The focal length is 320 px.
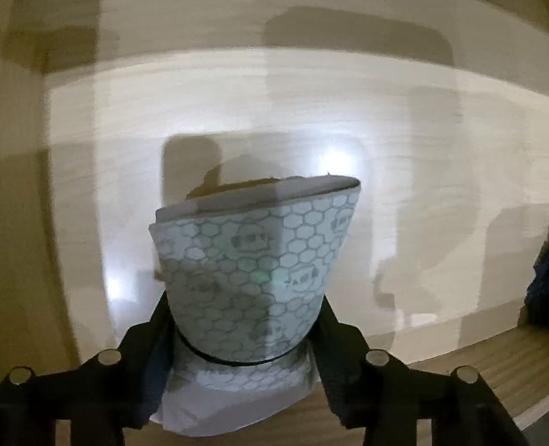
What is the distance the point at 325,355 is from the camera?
3.39 inches

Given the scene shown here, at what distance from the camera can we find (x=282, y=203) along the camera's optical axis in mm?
69

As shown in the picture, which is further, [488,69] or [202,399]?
[488,69]

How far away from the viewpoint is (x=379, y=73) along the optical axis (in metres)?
0.125

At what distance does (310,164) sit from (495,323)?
158 mm

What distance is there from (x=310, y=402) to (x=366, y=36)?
18.0 centimetres

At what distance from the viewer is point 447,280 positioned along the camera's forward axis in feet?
0.479

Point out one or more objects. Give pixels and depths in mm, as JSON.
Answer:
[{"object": "pale wooden drawer", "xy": [402, 146], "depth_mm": 131}]

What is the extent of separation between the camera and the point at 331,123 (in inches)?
4.97

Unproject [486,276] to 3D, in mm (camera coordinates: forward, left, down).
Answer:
(150, -123, 31)

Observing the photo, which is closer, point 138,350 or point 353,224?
point 138,350

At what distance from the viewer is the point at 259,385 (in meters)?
0.090

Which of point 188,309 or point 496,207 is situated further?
point 496,207

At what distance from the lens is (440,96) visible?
130 mm

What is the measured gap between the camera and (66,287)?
0.401 feet

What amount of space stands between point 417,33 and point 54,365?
0.251 meters

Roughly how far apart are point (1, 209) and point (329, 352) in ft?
0.453

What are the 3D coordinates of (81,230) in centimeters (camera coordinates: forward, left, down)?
(12.0, 8.4, 0.4)
